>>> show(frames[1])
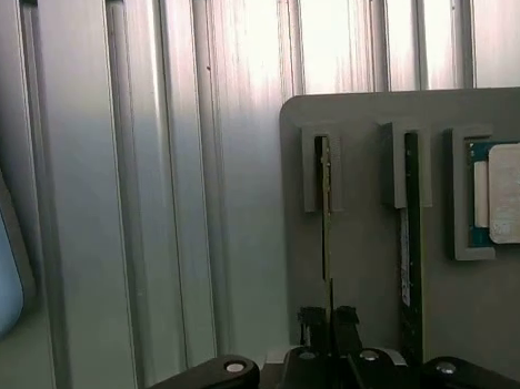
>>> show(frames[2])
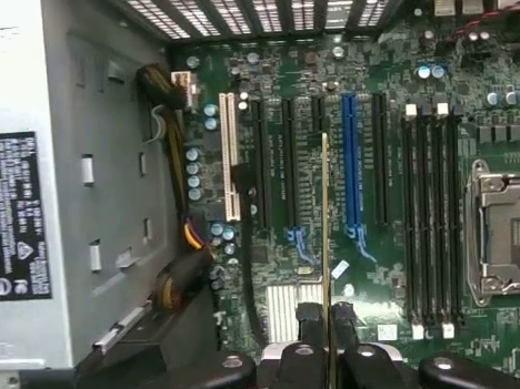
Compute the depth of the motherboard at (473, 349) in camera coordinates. approx. 30.1 centimeters
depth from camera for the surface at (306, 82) approx. 29.6 centimeters
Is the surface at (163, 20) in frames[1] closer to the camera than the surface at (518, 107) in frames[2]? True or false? true
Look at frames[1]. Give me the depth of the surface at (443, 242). approx. 19.5 centimeters
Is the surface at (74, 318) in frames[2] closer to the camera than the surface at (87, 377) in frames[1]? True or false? true
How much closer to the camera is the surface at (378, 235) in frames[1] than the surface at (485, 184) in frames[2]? 8.5 centimeters
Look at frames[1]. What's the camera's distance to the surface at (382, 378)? approx. 9.3 centimeters
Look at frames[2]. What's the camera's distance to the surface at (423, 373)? approx. 9.5 centimeters
